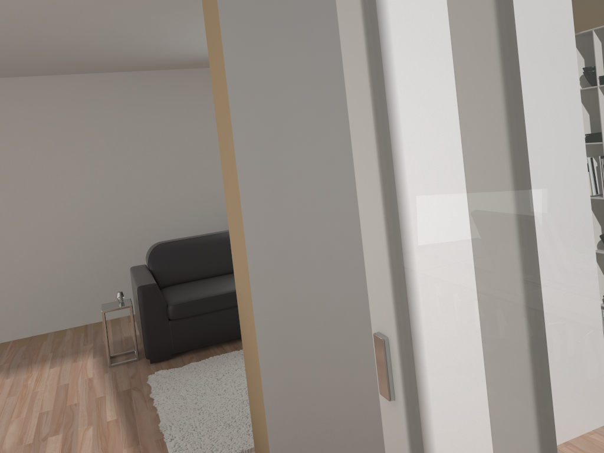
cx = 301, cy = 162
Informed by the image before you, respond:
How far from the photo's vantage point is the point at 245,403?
327cm

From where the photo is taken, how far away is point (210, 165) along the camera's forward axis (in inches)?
235

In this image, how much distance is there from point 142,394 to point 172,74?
3.41 metres

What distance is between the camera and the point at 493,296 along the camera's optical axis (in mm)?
920

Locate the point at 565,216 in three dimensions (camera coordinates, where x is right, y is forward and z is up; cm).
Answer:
(38, 76, -8)

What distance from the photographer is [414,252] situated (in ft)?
3.74

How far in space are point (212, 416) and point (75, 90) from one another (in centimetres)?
372

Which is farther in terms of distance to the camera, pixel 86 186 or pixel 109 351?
pixel 86 186

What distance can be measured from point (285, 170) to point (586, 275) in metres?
1.40

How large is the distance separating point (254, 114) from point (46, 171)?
4.14m

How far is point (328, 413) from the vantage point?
2110 millimetres

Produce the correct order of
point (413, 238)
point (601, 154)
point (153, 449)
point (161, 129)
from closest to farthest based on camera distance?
point (601, 154) → point (413, 238) → point (153, 449) → point (161, 129)

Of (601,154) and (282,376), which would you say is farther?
(282,376)

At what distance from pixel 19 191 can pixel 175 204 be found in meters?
1.56

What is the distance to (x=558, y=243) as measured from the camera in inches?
30.5

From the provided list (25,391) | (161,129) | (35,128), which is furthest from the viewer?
(161,129)

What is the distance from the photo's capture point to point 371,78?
1.20 metres

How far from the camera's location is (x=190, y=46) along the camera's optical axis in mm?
4747

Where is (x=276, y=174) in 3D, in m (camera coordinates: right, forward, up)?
(-0.10, 2.04, -0.05)

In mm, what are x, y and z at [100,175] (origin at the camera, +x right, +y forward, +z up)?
(-2145, 5527, -140)

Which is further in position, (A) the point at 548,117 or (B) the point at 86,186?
(B) the point at 86,186

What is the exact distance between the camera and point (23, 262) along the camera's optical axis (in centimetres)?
524

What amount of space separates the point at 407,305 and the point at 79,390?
352cm
